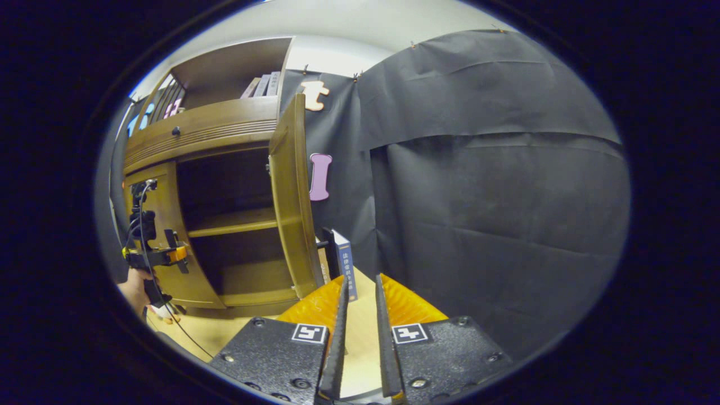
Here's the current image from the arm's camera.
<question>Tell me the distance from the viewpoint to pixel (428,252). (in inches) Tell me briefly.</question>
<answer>Approximately 30.0 in.</answer>
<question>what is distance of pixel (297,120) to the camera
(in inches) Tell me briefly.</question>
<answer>6.0 in from the camera.</answer>
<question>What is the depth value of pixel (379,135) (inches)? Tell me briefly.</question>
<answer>Maybe 37.4 in.</answer>
